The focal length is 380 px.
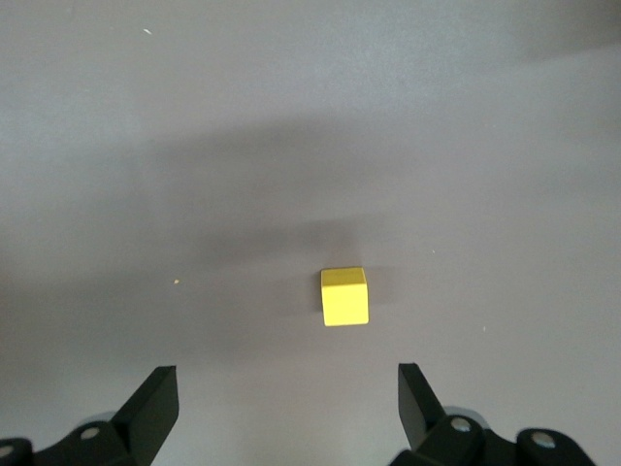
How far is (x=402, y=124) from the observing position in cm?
39.5

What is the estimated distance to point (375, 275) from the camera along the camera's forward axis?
45.4cm

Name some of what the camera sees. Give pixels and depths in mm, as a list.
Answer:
- yellow block [344, 296]: 411 mm

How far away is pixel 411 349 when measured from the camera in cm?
48.7

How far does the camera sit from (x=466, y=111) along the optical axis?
0.39 metres

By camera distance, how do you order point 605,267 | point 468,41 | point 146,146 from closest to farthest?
point 468,41 < point 146,146 < point 605,267

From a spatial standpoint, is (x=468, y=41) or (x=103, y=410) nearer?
(x=468, y=41)

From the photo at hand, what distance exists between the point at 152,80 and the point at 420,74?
275 millimetres

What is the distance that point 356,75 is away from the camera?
380 mm

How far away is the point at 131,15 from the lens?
0.37 meters

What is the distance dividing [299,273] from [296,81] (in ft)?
0.71

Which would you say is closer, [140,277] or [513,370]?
[140,277]

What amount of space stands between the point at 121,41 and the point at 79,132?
0.11 m

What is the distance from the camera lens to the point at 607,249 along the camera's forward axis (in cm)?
43.4

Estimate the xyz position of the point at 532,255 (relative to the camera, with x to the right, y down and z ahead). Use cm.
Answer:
(25.9, 2.5, 44.0)

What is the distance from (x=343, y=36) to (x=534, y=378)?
48.8 cm

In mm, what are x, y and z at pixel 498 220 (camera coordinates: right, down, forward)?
(212, -16, 427)

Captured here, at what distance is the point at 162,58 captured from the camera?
0.38 m
